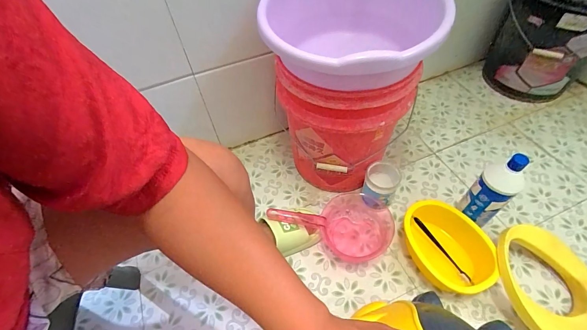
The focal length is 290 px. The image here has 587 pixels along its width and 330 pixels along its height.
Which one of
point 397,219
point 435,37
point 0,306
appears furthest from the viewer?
point 397,219

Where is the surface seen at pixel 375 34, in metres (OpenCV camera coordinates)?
(0.206, -0.330, 0.732)

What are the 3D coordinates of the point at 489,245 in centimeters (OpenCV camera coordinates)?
(44.0, 18.1, 65.4)

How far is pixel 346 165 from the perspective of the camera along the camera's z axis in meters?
0.711

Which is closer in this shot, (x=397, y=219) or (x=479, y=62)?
(x=397, y=219)

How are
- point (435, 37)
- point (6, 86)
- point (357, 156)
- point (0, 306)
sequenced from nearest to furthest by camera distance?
point (6, 86) < point (0, 306) < point (435, 37) < point (357, 156)

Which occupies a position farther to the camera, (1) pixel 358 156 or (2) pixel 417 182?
(2) pixel 417 182

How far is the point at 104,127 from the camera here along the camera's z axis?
0.593 ft

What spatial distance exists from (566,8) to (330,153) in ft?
2.490

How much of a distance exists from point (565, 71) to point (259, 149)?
974mm

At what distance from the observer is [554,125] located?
3.098 feet

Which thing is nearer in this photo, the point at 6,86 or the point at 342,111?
the point at 6,86

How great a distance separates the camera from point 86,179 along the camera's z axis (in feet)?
0.625

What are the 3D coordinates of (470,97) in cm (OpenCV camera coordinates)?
(62.8, -23.8, 102.9)

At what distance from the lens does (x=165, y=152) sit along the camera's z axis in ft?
0.746

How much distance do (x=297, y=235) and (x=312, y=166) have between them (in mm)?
182

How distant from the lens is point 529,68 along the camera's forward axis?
3.039 ft

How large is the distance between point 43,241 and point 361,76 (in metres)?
0.462

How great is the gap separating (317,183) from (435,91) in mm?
603

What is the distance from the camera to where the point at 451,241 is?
69.2cm

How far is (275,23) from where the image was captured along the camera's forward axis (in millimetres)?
663

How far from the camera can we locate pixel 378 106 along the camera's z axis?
55.0 cm

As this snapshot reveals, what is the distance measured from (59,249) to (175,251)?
17.6cm
